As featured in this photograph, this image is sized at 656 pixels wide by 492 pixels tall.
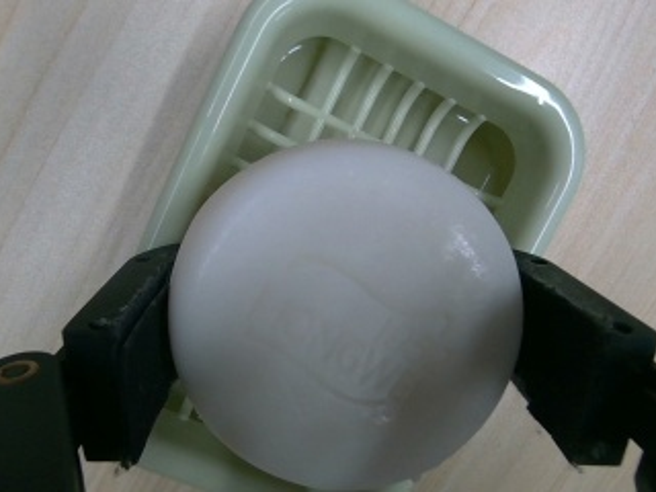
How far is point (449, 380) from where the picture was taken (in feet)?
0.255

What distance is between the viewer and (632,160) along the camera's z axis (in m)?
0.141

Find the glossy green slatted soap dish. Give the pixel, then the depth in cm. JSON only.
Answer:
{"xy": [546, 124], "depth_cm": 10.6}

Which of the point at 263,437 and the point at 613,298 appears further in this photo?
the point at 613,298

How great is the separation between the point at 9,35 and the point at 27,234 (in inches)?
2.09

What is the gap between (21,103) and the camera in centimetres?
11.4

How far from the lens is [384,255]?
0.239 feet

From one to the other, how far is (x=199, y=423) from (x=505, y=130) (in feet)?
0.347

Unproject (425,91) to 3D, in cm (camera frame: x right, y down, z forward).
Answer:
(2.6, -4.1, 12.0)

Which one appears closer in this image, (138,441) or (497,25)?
(138,441)

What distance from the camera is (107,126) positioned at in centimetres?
11.8

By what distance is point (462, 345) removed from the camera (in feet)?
0.252

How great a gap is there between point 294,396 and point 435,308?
2.8 centimetres

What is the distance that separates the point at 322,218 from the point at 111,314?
3.6 centimetres

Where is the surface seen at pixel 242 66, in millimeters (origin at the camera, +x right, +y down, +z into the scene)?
(-19, -40, 99)

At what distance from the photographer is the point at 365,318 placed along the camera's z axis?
0.243 feet

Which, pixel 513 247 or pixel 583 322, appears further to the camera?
pixel 513 247

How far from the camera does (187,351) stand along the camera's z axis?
7.5cm

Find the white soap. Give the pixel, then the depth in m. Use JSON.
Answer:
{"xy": [343, 316], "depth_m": 0.074}
